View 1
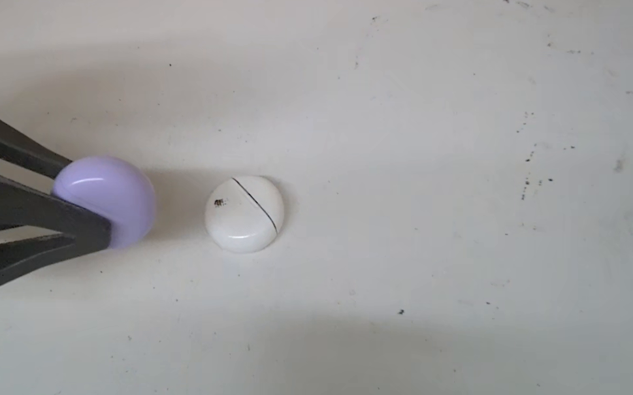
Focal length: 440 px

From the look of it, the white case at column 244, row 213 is 259mm from the camera.
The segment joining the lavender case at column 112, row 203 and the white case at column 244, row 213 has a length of 86mm.
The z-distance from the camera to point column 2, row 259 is 178mm.
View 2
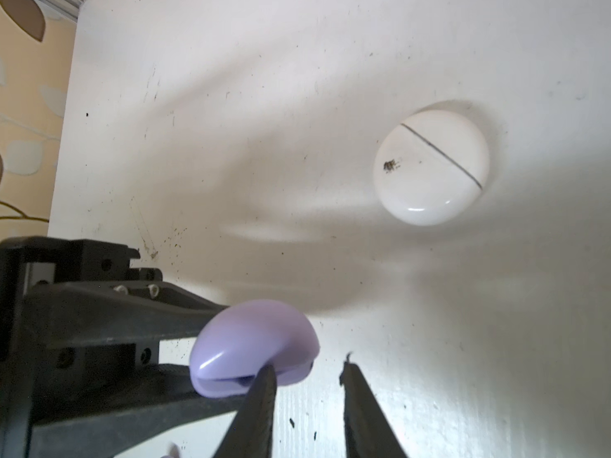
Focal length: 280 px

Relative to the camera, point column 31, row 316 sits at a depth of 104mm.
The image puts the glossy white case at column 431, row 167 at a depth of 118mm.
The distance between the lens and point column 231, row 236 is 216mm.
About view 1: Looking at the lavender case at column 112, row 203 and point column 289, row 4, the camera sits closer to the lavender case at column 112, row 203.
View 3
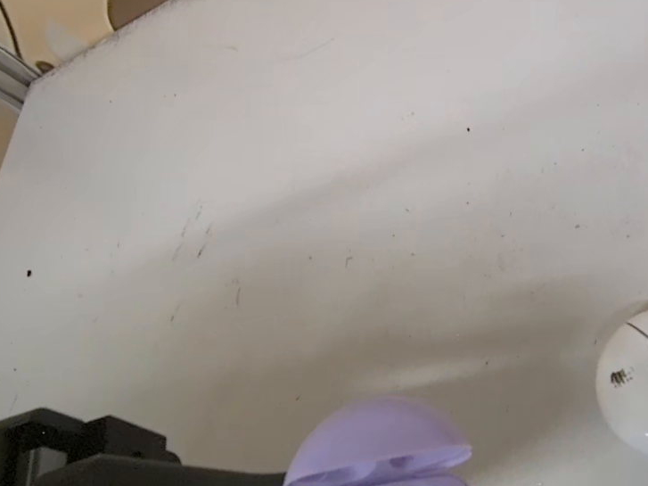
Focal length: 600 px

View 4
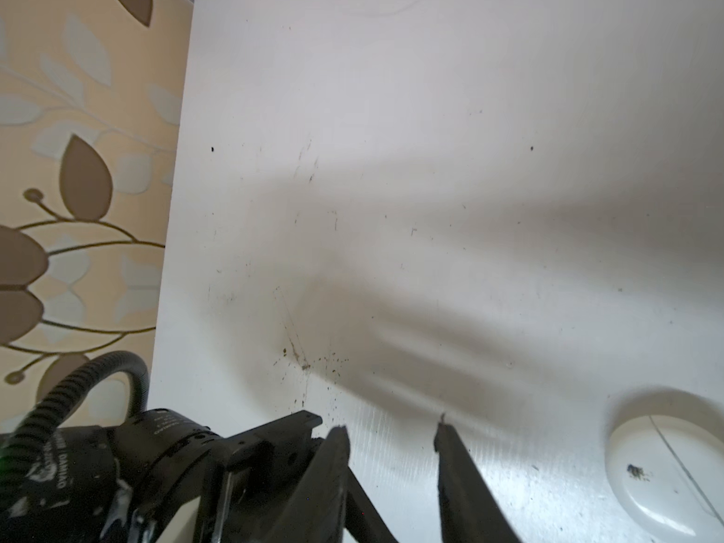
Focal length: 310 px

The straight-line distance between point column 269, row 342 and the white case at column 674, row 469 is 315mm.
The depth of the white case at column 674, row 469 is 122mm.
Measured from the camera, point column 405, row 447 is 230mm away.
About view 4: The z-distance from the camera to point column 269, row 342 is 340mm.
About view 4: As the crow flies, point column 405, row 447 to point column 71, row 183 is 564mm.
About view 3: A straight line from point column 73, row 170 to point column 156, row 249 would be 176mm long.
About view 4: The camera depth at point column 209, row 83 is 453mm.
